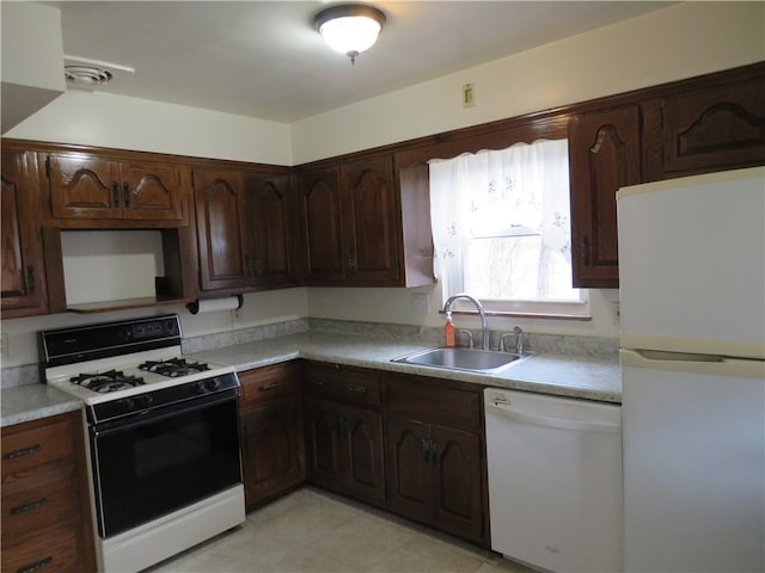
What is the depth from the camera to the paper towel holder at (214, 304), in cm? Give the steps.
Edge pixels: (186, 309), (243, 301)
Real size parallel to the image plane ≈ 35.3 cm
Size in pixels = √((243 - 186)² + (309 - 301)²) = 58 px
Focal length ≈ 530 px
Depth = focal length × real size / size in pixels = 530 × 35.3 / 58 = 322.6 cm
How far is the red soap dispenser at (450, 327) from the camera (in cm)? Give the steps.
Edge pixels: (450, 312), (450, 347)
Real size parallel to the image plane ≈ 20.7 cm
Size in pixels = 347 - 312 = 35 px
Depth = focal length × real size / size in pixels = 530 × 20.7 / 35 = 313.5 cm
